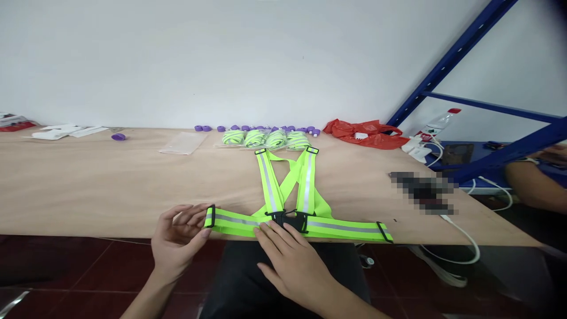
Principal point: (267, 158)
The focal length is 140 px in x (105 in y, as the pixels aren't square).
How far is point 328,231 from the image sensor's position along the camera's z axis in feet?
0.932

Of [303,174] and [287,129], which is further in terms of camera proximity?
[287,129]

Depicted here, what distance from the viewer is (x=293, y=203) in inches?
14.03

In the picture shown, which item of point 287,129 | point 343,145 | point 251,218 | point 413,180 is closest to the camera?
point 251,218

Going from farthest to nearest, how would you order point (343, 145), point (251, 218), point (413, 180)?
1. point (343, 145)
2. point (413, 180)
3. point (251, 218)

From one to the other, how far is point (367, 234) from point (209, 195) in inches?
14.98

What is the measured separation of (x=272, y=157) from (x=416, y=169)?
522 millimetres

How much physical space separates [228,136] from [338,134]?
1.643 ft

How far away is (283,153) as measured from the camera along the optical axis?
532mm

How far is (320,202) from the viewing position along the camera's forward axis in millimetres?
333

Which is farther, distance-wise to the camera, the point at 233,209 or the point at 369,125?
the point at 369,125

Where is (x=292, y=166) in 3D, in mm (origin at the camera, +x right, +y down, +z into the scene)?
(80, 36, 444)

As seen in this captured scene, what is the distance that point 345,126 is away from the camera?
0.642 metres

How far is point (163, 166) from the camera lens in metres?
0.466

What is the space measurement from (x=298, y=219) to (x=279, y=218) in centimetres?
4.2

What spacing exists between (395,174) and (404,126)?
0.548 meters

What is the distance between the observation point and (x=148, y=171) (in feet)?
1.437

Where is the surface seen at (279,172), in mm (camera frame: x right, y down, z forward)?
(38, 62, 448)

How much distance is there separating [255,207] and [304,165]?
0.751 feet

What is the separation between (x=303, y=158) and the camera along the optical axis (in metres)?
0.485

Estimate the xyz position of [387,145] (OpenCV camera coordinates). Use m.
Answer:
(0.515, -0.073, 0.590)

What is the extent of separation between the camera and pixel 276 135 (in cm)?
58.3

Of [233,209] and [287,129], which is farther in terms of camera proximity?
[287,129]
